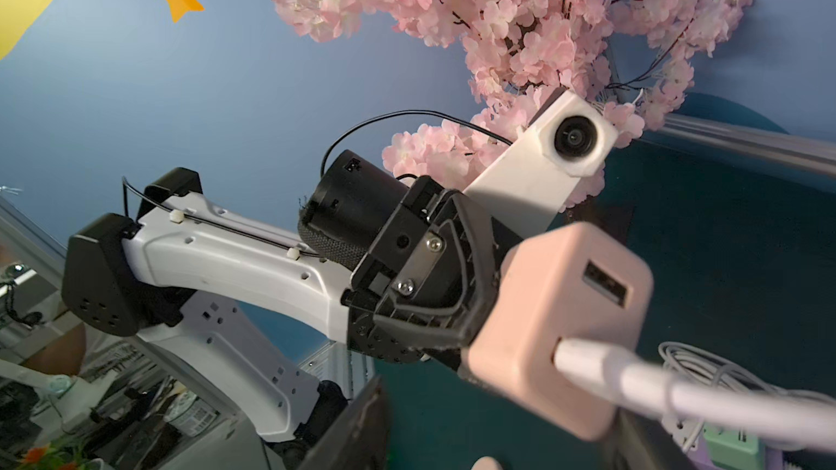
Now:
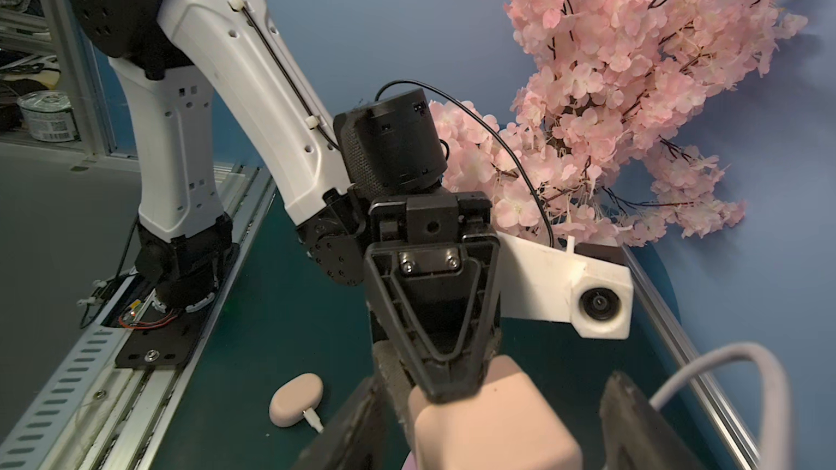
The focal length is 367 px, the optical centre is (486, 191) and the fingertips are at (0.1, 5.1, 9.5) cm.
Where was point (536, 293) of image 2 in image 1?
[529, 198]
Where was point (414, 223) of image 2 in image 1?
[386, 255]
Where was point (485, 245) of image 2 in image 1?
[446, 204]
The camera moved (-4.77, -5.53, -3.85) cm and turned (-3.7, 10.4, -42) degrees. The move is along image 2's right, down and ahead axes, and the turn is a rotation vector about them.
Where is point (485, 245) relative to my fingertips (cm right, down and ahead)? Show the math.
Same point in image 1: (446, 204)
Lens distortion: small
Without the rotation = (446, 204) rotated by (3.7, -10.4, 42) degrees = (392, 127)
Parallax in y = 127 − 245 = -118 px
Pixels from centre = 127 − 191 = -64 px
Depth = (focal length × move down − pixels from centre × move ahead) / parallax = (367 × (-5.53) − (-64) × (-3.85)) / (-118) = (-2029.51 − 246.4) / (-118) = -2275.91 / (-118) = 19.3 cm
Right of the camera ≈ -0.1 cm
Down from the camera ≈ 2.6 cm
From the fingertips = (right, down, depth) − fingertips = (-0.1, 2.6, 19.3) − (0.1, 5.1, 9.5) = (-0.2, -2.5, 9.8) cm
Would closing now pinch that exact spot? no
